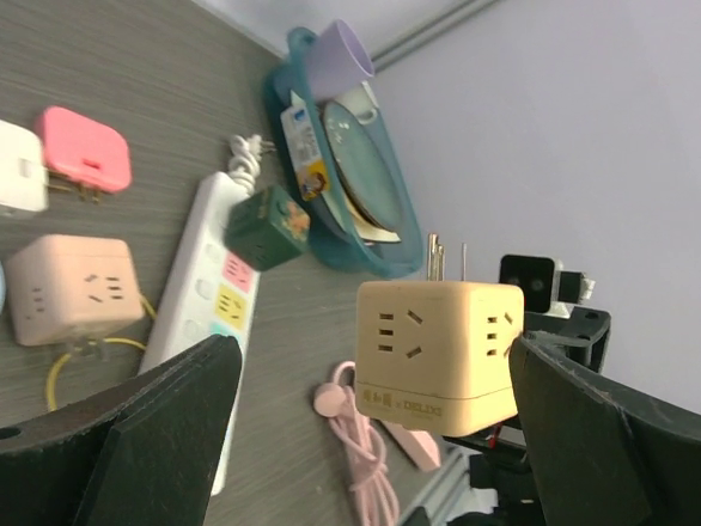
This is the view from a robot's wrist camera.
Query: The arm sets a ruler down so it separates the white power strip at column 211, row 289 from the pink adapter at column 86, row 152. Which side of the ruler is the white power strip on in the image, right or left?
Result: right
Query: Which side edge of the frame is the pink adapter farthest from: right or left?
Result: right
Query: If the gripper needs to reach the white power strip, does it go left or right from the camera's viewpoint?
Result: left
